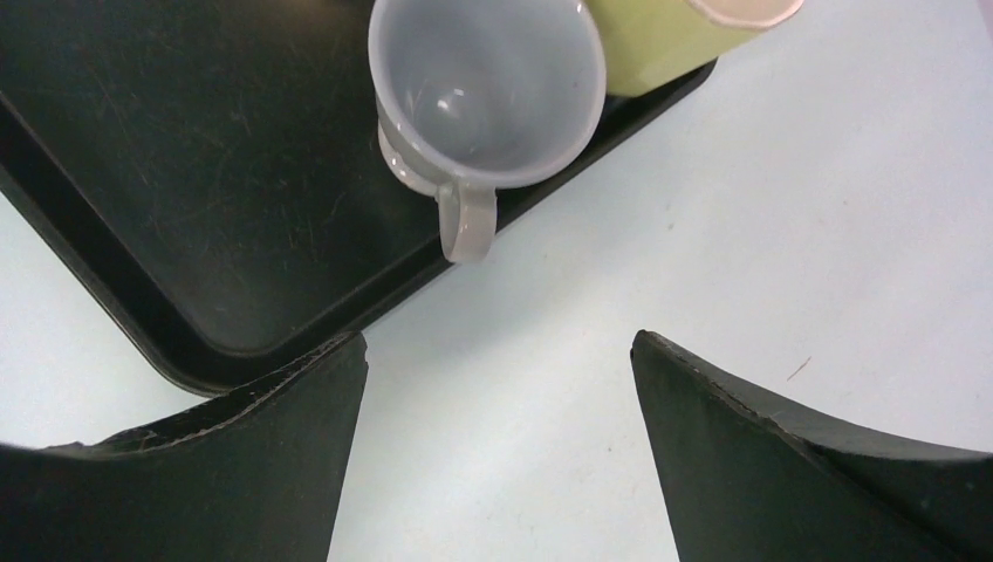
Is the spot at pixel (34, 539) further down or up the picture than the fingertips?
down
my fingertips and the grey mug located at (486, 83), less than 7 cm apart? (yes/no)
no
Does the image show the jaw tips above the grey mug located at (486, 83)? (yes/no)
no
